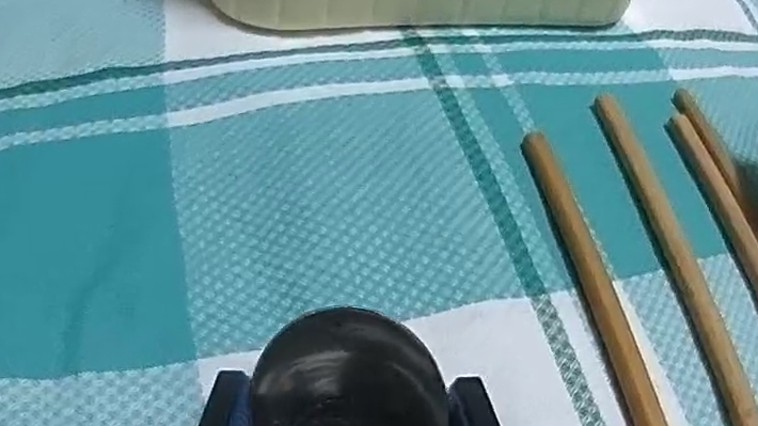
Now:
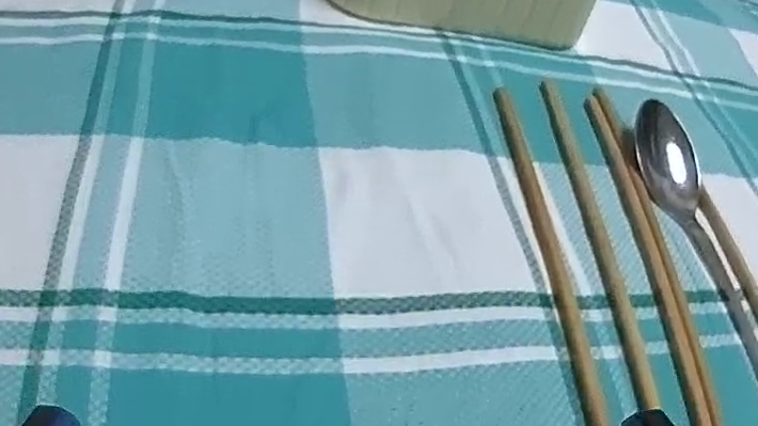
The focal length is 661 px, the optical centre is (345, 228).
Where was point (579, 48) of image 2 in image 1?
[631, 21]
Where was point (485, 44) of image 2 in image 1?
[488, 42]
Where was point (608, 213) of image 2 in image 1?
[749, 354]
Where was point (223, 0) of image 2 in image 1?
[39, 50]
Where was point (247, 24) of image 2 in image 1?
[72, 89]
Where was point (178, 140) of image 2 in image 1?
out of view
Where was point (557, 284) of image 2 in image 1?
out of view
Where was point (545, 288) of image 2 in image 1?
out of view
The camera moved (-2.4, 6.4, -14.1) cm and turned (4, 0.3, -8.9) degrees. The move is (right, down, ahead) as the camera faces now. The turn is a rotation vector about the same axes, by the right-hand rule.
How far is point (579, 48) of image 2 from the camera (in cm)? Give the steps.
In image 1: (631, 21)
Lens distortion: too large to triangulate
Estimated depth ≈ 37.3 cm
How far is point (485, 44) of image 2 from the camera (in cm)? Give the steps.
In image 1: (488, 42)
Lens distortion: too large to triangulate
Estimated depth ≈ 35.0 cm
